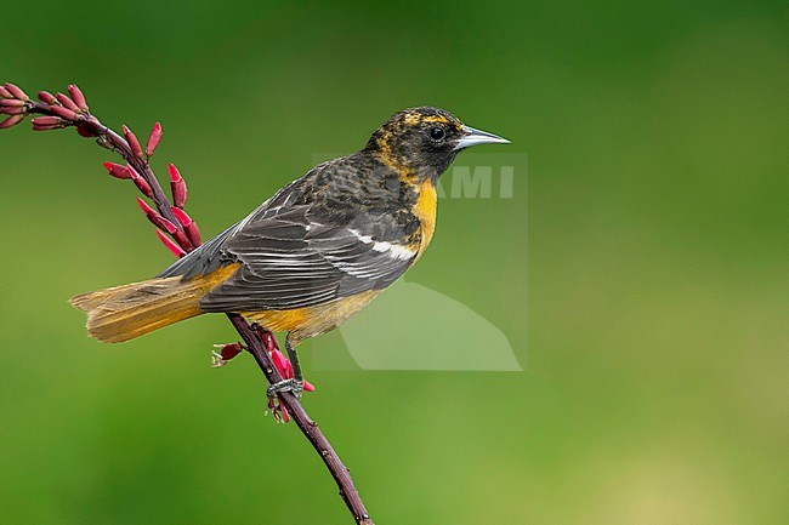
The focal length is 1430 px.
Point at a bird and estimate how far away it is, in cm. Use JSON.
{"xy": [306, 244], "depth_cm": 54.8}
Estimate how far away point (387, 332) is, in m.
0.588
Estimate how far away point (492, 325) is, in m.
0.605
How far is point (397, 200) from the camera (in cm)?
57.1
